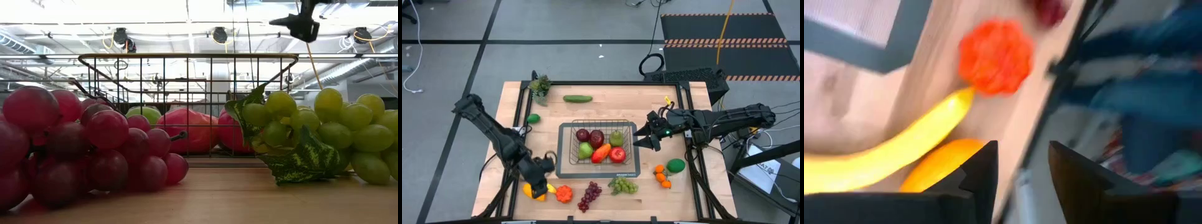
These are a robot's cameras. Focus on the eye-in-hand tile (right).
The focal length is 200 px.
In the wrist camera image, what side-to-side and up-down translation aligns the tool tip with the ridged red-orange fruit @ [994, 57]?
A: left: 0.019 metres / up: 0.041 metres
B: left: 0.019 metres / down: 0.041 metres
A
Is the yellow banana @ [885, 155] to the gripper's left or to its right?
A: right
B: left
B
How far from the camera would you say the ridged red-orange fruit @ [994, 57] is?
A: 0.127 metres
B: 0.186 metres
B
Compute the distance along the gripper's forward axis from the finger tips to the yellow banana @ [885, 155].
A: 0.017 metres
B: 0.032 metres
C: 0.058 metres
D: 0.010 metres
C
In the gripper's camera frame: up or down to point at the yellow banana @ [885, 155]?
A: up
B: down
B
